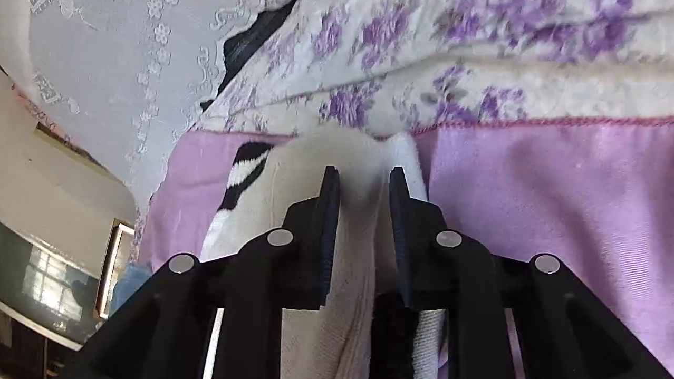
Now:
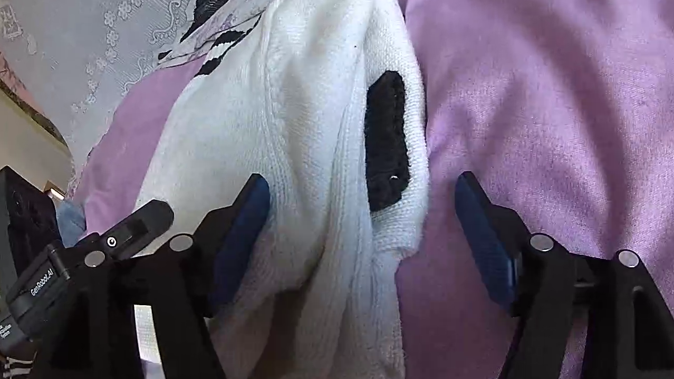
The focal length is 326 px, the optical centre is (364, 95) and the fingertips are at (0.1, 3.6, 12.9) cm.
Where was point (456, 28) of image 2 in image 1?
[491, 227]
